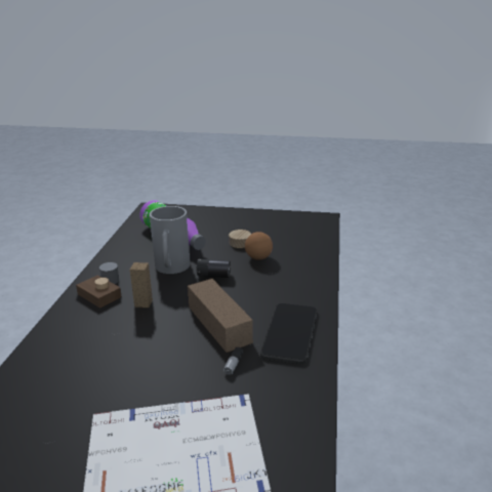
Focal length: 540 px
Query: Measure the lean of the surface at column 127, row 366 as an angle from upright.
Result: About 90°.
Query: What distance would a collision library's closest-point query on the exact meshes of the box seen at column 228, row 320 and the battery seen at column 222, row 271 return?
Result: About 7.0 cm.
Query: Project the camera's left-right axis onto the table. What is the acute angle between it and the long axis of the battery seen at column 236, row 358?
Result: About 72°.
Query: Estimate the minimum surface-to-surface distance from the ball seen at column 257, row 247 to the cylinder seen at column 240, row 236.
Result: About 2.7 cm.
